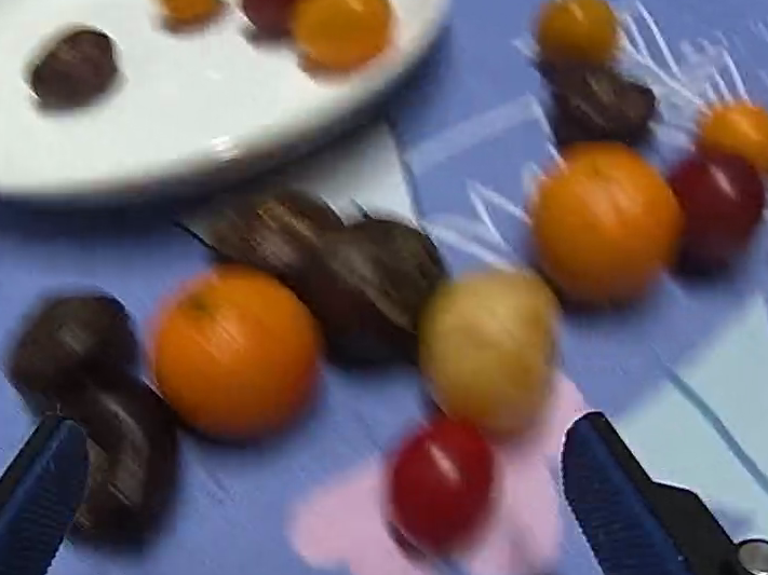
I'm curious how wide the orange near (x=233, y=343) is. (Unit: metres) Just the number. 0.044
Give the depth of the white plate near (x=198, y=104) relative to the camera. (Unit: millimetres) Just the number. 263
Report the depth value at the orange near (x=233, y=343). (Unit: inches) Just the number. 6.2
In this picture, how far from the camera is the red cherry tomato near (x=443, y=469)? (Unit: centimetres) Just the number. 14.1
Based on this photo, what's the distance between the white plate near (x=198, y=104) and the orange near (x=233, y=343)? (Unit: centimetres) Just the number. 13.6
